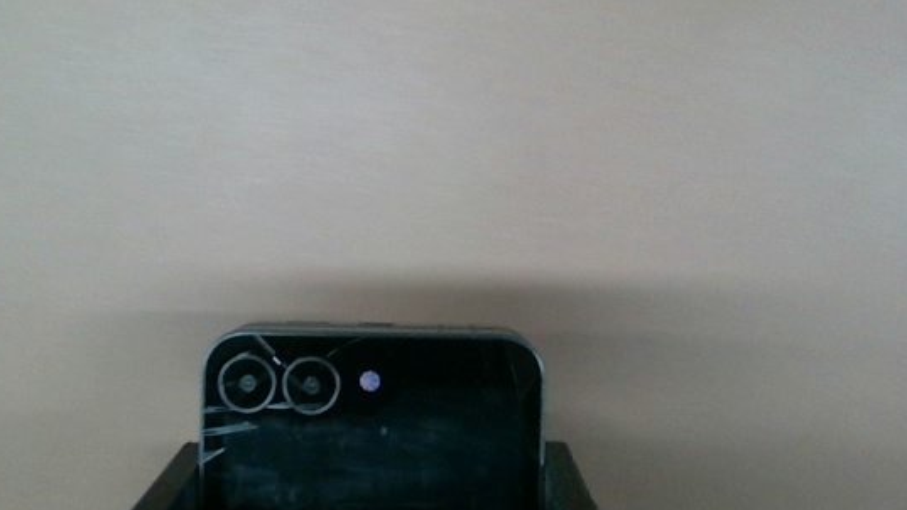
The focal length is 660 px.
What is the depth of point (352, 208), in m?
0.198
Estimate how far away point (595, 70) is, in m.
0.198
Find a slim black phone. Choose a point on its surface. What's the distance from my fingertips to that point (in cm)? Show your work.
Where the fingertips would meet: pixel (374, 467), depth ≈ 16.4 cm
Slim black phone: pixel (370, 453), depth ≈ 13.3 cm
Forward = object depth − fingertip depth = 13.3 − 16.4 = -3.1 cm
Right of the fingertips ≈ 0.1 cm
Down from the fingertips ≈ -1.5 cm
Straight-line distance = √(forward² + right² + down²) = √((-3.1)² + 0.1² + (-1.5)²) = 3.4 cm
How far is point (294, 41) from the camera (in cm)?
19.5
